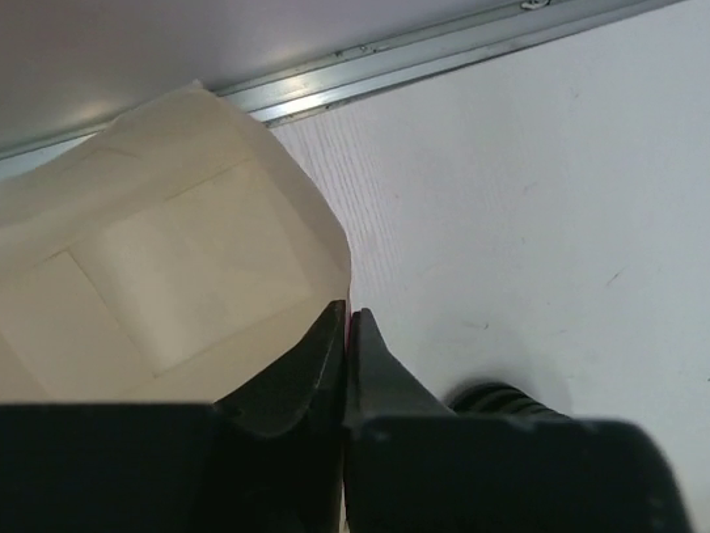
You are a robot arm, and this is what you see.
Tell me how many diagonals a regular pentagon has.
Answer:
A regular pentagon has five diagonals.
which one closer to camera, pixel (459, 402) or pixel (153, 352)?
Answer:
pixel (153, 352)
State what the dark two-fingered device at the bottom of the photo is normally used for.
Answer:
Gripping and holding objects
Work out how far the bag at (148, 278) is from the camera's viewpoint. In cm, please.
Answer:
34.5 cm
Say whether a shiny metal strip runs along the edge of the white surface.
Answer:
Yes, a shiny metal strip runs along the edge of the white surface.
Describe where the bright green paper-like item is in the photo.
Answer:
The paper-like item is cream or beige rather than bright green, and it is on the left side of the photo.
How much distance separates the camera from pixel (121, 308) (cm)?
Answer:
34.4 cm
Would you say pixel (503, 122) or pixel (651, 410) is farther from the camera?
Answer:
pixel (651, 410)
